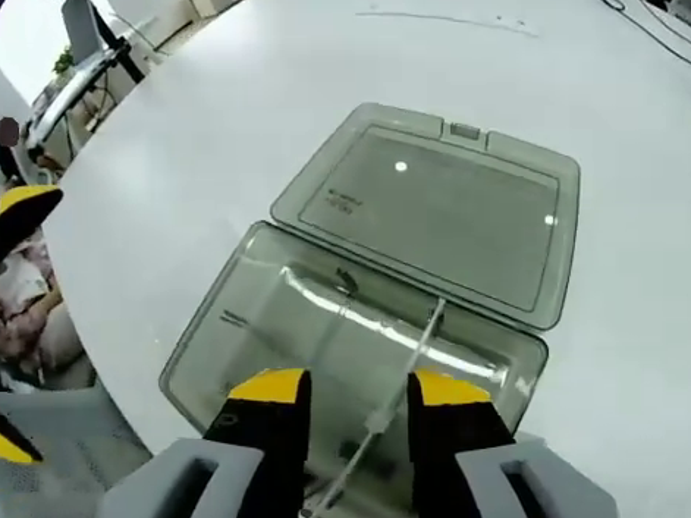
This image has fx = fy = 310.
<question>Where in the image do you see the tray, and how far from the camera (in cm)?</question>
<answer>(242,316), 18.3 cm</answer>
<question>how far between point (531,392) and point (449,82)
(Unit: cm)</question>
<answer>Roughly 26.4 cm.</answer>
